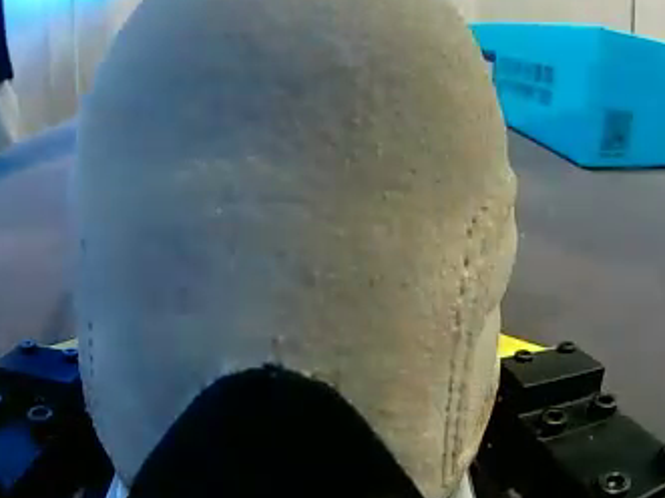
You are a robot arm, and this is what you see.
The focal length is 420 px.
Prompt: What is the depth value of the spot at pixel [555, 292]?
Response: About 0.192 m

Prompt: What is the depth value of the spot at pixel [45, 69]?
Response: About 1.601 m

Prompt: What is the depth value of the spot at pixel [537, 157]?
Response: About 0.397 m

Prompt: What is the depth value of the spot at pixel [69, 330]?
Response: About 0.153 m

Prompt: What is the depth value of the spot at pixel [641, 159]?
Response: About 0.367 m

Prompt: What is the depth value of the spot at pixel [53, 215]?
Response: About 0.247 m

